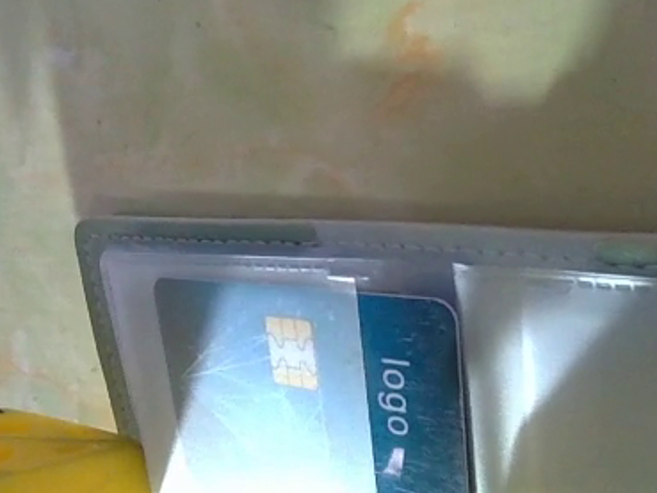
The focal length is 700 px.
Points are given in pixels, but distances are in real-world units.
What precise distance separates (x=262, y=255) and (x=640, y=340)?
5.5 cm

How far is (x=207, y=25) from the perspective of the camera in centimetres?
11.1

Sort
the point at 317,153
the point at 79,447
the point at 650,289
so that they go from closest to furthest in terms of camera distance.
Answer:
the point at 650,289 < the point at 317,153 < the point at 79,447

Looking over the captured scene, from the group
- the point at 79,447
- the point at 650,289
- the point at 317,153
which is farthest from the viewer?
the point at 79,447

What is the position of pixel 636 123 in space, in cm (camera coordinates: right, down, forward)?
(3.4, -1.4, 7.5)

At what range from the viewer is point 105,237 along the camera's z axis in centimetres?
14.0

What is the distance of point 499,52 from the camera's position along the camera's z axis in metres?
0.083

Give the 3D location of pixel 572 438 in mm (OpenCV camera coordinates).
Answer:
(31, 24, 84)

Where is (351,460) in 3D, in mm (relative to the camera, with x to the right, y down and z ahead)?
(4, 32, 102)

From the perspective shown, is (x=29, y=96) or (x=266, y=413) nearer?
(x=266, y=413)

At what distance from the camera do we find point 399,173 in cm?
9.6

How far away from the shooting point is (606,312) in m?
0.078

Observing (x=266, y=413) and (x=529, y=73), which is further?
(x=266, y=413)

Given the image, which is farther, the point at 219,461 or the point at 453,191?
the point at 219,461

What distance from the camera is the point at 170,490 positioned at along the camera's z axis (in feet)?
0.439

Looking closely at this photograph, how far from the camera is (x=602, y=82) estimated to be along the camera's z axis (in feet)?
0.249

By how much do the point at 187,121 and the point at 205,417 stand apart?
5.0 centimetres

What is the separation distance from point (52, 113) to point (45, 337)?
55 millimetres

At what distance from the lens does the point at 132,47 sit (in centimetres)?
12.4

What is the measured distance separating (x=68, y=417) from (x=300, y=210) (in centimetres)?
9.6

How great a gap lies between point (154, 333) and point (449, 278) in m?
0.061

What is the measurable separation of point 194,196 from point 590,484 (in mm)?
78

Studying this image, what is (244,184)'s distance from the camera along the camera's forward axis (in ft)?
0.376
